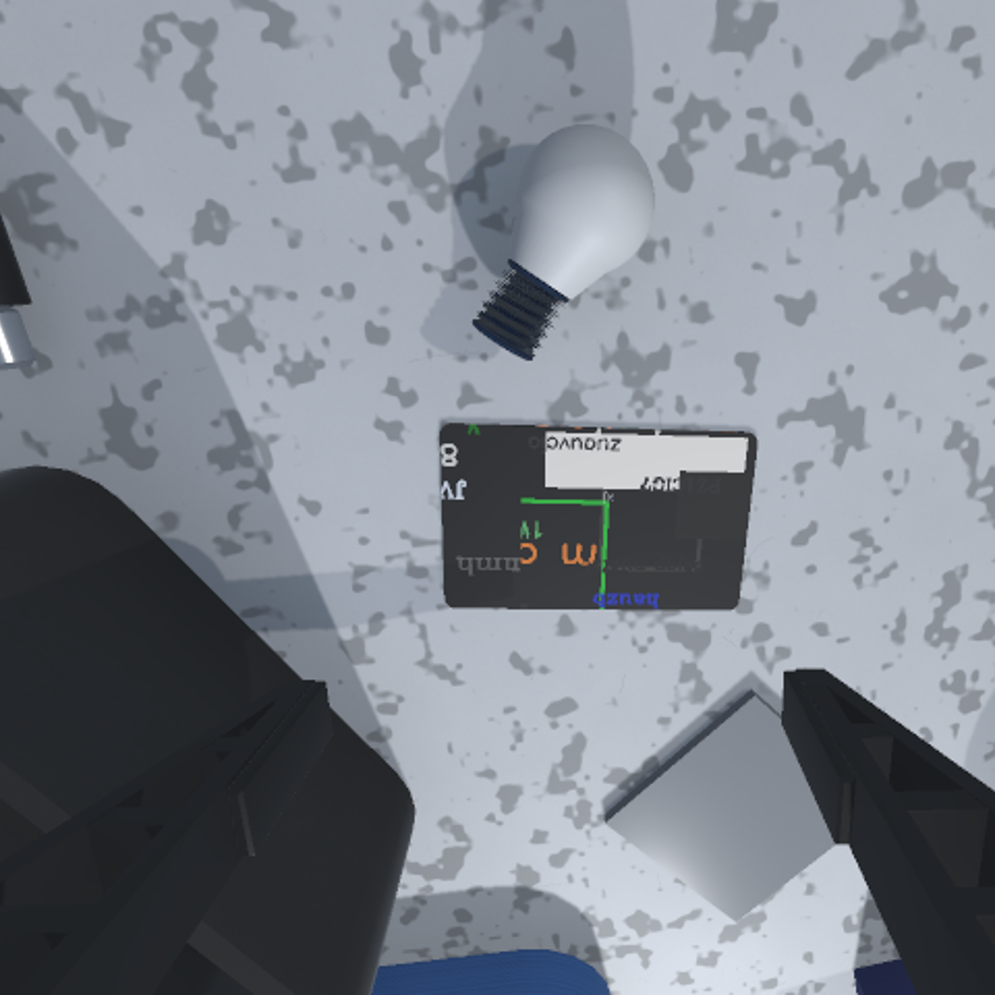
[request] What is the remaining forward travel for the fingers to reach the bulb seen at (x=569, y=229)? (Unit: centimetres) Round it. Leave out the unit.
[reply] 4
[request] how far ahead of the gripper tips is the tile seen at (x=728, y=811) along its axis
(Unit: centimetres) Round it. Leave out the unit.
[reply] 8
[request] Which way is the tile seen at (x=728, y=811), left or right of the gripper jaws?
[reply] right
